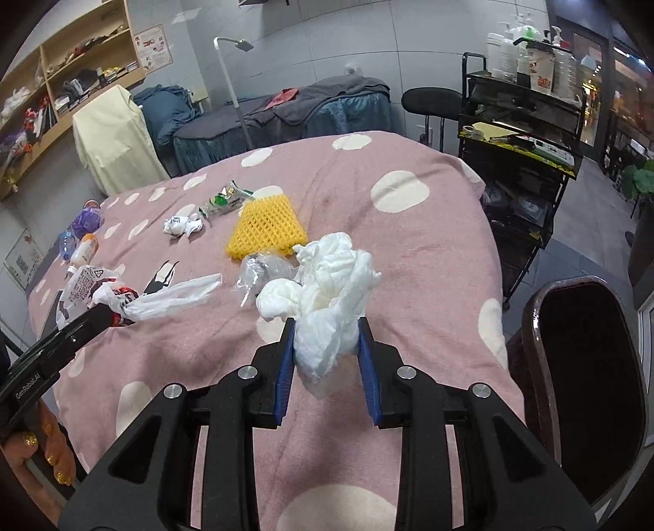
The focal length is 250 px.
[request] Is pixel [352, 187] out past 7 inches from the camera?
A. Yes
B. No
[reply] A.
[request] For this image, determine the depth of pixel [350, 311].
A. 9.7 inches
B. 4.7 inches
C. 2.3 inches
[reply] B.
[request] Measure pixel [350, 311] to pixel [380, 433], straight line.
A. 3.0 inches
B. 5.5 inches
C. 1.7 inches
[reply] A.
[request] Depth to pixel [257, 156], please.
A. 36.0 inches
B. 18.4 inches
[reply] B.
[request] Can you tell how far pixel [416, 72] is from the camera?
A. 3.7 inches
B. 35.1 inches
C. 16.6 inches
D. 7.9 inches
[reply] B.
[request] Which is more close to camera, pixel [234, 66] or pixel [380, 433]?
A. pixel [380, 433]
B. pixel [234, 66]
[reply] A.
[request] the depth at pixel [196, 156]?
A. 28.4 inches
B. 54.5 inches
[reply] B.
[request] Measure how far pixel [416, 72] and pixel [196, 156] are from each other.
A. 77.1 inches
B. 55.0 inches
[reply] B.
